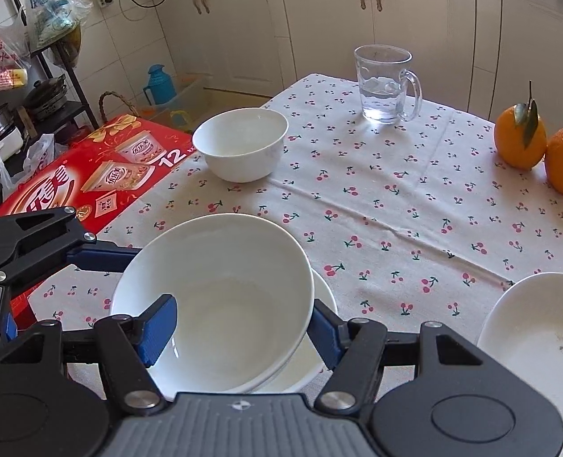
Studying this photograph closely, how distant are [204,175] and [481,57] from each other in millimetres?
1001

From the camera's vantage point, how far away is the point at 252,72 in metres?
1.479

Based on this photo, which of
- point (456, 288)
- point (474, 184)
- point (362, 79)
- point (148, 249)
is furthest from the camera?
point (362, 79)

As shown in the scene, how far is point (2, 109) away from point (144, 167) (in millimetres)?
956

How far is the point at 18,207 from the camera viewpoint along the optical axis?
1.561ft

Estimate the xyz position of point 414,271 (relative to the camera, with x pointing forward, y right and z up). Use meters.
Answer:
(0.276, 0.118, -0.038)

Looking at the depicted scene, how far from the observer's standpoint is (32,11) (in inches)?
28.57

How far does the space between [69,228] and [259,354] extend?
0.134m

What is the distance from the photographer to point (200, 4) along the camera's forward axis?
131.0 centimetres

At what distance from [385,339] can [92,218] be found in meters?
0.447

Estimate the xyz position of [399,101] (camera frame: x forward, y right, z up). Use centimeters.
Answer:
(41.0, 16.4, 17.0)

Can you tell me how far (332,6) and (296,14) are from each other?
16.8 centimetres

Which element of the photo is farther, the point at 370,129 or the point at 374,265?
the point at 370,129

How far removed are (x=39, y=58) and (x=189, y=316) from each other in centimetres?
161.6

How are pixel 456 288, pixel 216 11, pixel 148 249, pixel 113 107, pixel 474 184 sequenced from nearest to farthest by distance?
1. pixel 148 249
2. pixel 456 288
3. pixel 474 184
4. pixel 216 11
5. pixel 113 107

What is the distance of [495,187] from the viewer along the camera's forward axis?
0.334 m

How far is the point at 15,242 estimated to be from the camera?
5.55 inches

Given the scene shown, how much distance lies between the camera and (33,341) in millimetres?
68

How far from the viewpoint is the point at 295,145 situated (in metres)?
0.424

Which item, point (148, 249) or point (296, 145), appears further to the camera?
point (296, 145)

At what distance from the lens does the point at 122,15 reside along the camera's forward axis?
4.349 feet

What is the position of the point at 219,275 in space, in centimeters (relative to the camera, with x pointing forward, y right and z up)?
(18.3, -3.4, -2.7)

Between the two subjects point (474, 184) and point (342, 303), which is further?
point (474, 184)
